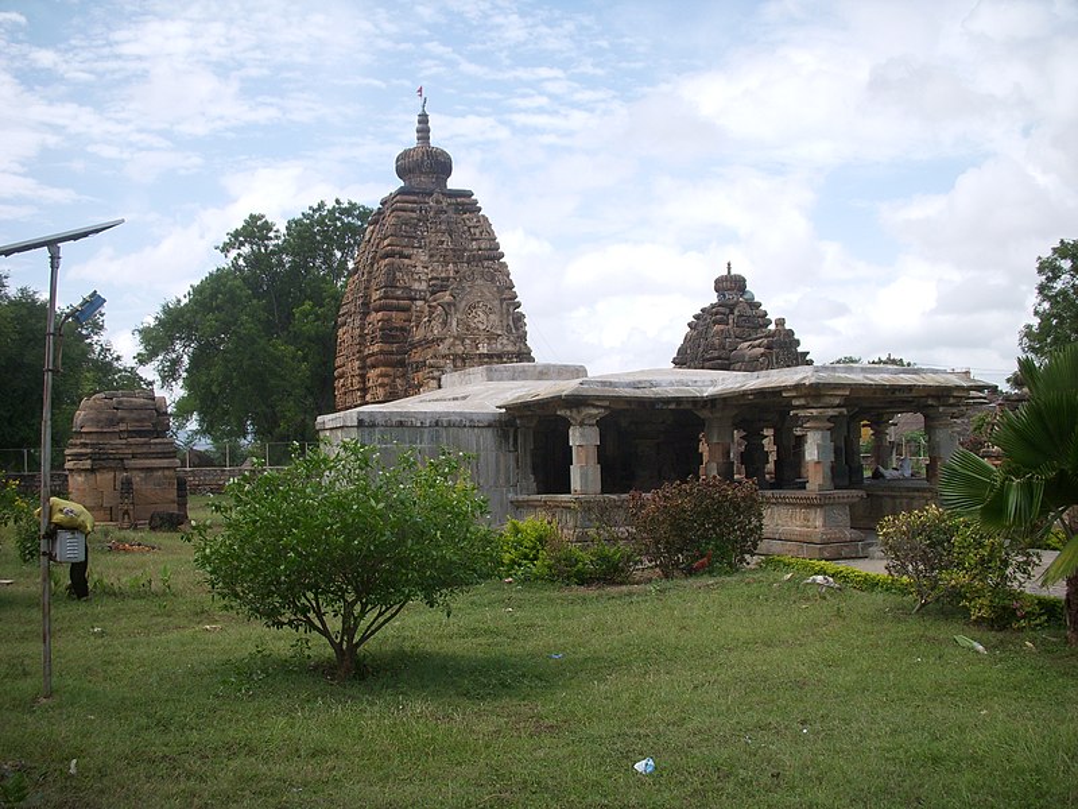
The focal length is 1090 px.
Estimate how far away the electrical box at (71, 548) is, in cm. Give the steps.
Edge pixels: (69, 530), (69, 563)
Real size ≈ 23.3 cm
Size in pixels = 563 - 530 = 33 px
Depth = focal length * real size / size in pixels = 1090 * 23.3 / 33 = 769.6 cm
